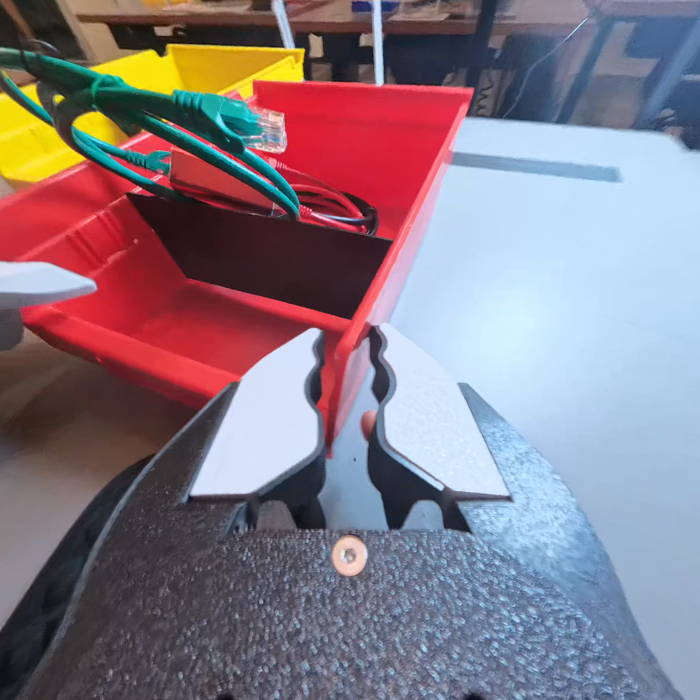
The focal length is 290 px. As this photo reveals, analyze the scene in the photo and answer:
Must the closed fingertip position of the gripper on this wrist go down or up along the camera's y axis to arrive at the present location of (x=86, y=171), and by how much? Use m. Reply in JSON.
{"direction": "up", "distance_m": 0.102}

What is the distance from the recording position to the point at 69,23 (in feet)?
12.539

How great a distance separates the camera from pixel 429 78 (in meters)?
1.585

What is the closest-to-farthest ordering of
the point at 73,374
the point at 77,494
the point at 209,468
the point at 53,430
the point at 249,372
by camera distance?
the point at 209,468
the point at 249,372
the point at 77,494
the point at 53,430
the point at 73,374

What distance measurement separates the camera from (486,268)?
271mm

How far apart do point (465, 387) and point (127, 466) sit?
0.642ft

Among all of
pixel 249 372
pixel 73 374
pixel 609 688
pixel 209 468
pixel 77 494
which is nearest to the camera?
pixel 609 688

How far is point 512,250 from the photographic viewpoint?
0.287 metres

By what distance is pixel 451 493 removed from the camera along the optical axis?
63 millimetres

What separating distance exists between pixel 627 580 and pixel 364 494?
0.128m

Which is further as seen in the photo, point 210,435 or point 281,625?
point 210,435

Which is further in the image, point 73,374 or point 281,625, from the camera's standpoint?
point 73,374

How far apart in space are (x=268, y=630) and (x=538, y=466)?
0.063m

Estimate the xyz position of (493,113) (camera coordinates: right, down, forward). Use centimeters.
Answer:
(73.0, -120.6, 149.8)

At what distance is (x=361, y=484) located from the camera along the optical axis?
16.5 centimetres

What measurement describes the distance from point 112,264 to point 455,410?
9.45 inches

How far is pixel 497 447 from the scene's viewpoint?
7.3cm

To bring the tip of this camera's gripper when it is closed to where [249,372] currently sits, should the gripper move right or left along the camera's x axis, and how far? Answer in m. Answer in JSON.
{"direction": "left", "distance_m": 0.033}

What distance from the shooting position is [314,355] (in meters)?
0.106

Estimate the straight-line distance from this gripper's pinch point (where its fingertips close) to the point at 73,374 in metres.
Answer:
0.213

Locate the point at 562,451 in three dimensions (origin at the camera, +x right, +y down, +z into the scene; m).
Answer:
(0.126, 0.060, 0.174)

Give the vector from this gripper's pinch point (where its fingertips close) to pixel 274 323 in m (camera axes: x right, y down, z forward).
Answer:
(-0.058, -0.012, 0.083)

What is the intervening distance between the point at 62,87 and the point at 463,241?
0.294 meters

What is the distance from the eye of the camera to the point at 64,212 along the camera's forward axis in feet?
0.578

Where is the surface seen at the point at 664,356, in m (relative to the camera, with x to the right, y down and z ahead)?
(0.227, 0.005, 0.212)

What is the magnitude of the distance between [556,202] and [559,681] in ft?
1.379

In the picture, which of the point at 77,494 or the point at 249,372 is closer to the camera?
the point at 249,372
